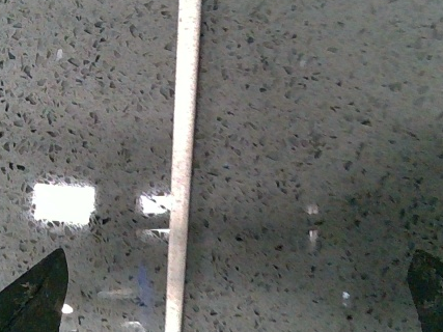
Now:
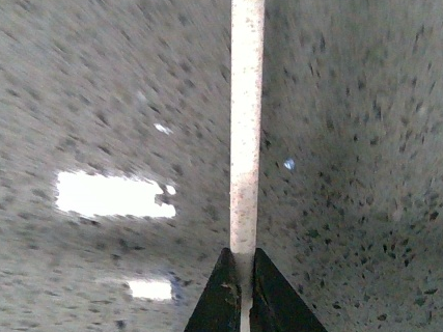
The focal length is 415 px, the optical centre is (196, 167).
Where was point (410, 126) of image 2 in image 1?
[293, 75]
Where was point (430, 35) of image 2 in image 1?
out of view
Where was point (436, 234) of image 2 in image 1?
[320, 171]
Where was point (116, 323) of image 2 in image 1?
hidden
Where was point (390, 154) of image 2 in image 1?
[277, 99]
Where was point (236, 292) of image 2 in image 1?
on the gripper
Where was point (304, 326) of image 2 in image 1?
on the gripper
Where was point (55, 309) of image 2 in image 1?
out of view
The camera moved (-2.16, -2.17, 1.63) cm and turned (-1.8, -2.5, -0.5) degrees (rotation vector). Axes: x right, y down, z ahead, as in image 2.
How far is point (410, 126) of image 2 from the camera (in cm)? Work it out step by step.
In image 1: (293, 75)
Lens distortion: small
Without the rotation = (293, 75) rotated by (1.8, 2.5, 0.5) degrees = (314, 61)
Parallax in x = 314 - 410 = -96 px
Pixels from centre = 314 - 196 = 118 px
Depth = (focal length × move right - pixels from centre × move ahead) / parallax = (415 × (-2.16) - 118 × 1.63) / (-96) = (-896.4 - 192.34) / (-96) = -1088.74 / (-96) = 11.3 cm
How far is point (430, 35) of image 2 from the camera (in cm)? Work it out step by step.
In image 1: out of view, so can't triangulate
Depth by eye ≈ 10.8 cm
